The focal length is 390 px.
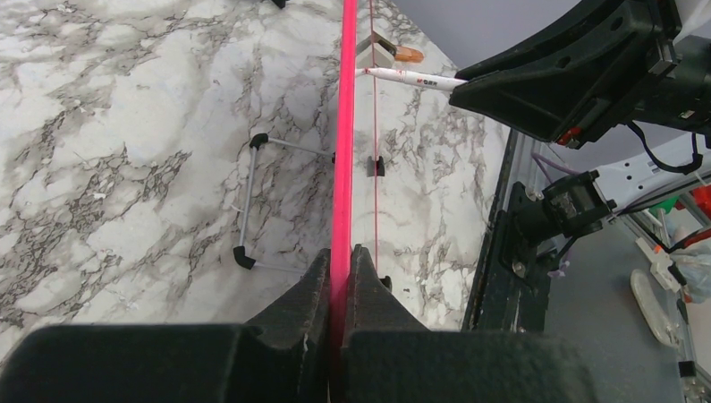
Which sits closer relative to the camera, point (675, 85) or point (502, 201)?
point (675, 85)

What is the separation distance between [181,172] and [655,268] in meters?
1.005

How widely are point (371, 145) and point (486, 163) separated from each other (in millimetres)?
260

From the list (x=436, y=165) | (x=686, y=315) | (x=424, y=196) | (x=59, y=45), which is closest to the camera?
(x=59, y=45)

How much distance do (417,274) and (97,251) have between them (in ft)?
1.107

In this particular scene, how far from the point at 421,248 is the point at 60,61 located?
43.3 centimetres

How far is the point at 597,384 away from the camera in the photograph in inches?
22.96

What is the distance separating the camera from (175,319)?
319 mm

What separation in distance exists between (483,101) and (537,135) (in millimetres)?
49

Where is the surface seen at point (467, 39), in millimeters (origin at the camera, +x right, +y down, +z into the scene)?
(226, -326, 779)

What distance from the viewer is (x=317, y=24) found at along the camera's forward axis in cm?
59.4

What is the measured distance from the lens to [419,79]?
0.950 ft

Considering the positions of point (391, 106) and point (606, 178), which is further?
point (391, 106)

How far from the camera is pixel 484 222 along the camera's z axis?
1.999 ft

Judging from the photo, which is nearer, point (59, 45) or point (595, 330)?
point (59, 45)

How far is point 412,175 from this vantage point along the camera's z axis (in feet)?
1.846

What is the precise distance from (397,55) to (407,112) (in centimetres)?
11.3

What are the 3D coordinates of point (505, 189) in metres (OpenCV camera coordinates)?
(0.265, -0.021, 0.677)

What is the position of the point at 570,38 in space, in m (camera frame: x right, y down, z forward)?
(0.140, -0.106, 0.250)

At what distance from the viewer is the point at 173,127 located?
39.3cm

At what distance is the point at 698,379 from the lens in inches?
29.48

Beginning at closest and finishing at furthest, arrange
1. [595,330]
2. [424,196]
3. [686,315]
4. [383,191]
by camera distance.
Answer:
[383,191] → [424,196] → [595,330] → [686,315]

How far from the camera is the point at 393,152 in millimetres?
560
